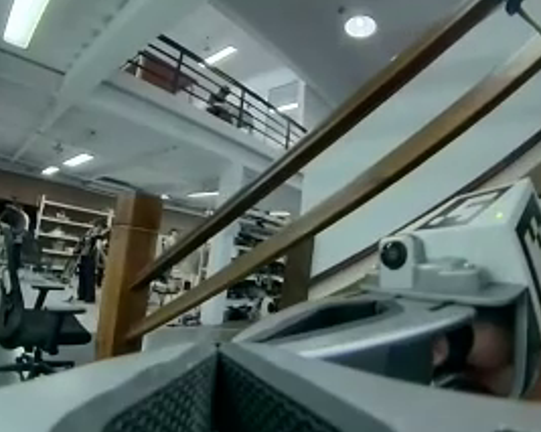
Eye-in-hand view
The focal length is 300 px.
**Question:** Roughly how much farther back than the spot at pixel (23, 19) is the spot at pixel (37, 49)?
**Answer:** 0.81 metres farther.

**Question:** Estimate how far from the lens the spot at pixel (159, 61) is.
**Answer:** Looks like 3.42 metres.

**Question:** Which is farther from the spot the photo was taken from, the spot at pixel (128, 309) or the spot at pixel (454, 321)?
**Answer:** the spot at pixel (128, 309)

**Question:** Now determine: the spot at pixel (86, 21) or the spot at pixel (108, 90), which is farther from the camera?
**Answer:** The spot at pixel (108, 90).

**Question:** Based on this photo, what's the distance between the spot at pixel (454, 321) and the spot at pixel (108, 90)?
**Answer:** Around 3.45 metres.

